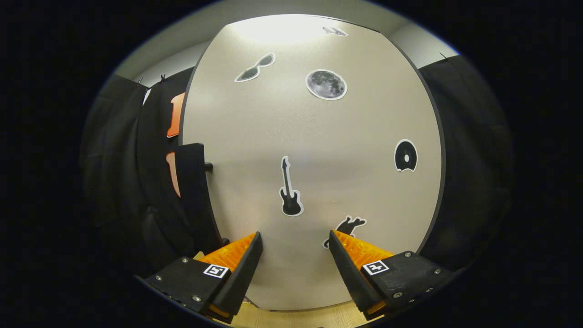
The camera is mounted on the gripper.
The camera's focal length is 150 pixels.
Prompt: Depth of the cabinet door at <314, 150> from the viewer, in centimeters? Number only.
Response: 15.6

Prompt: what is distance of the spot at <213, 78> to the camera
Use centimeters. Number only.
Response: 14.1

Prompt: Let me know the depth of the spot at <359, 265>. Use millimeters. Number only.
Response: 85

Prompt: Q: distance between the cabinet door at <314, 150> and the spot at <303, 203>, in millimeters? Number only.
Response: 70

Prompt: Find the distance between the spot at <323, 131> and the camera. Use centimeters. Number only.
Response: 15.3

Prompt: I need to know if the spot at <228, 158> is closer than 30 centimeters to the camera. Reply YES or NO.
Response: YES

